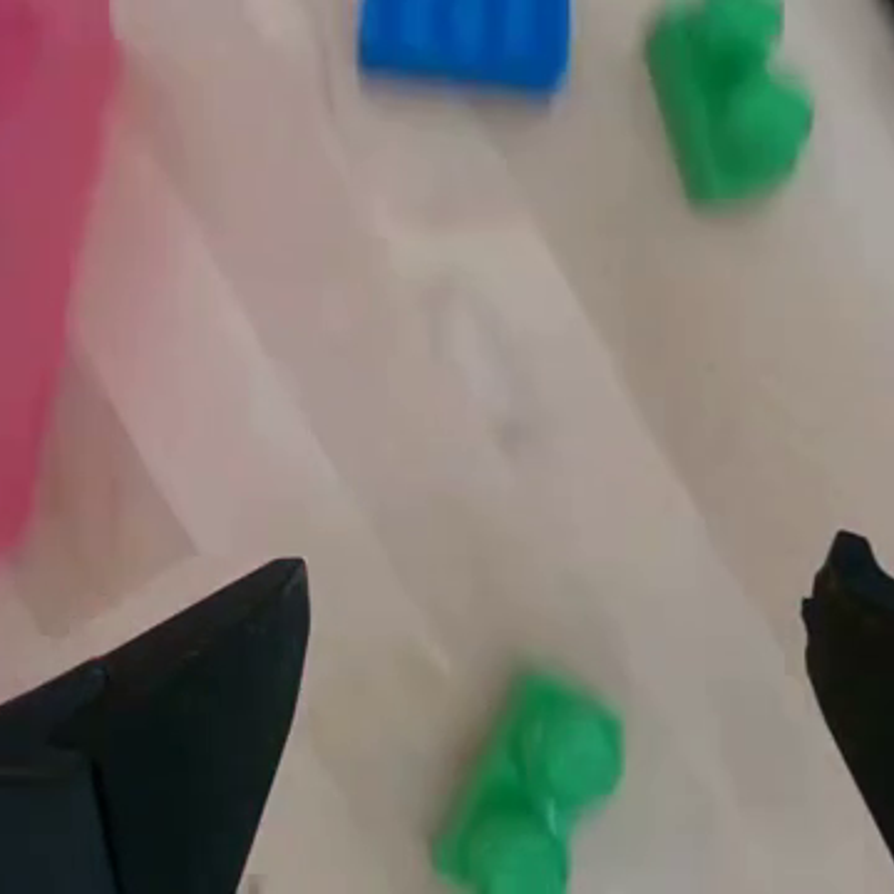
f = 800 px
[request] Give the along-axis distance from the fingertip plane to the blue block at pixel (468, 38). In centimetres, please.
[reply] 16.9
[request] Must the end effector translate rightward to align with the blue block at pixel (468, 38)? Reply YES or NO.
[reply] NO
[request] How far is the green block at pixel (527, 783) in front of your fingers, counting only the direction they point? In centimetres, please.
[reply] 7.6
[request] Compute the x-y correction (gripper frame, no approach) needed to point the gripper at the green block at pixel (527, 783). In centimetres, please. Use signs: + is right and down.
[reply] 0.5, 10.5
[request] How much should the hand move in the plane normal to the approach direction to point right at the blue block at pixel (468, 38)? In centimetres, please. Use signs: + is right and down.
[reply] -1.2, -8.7
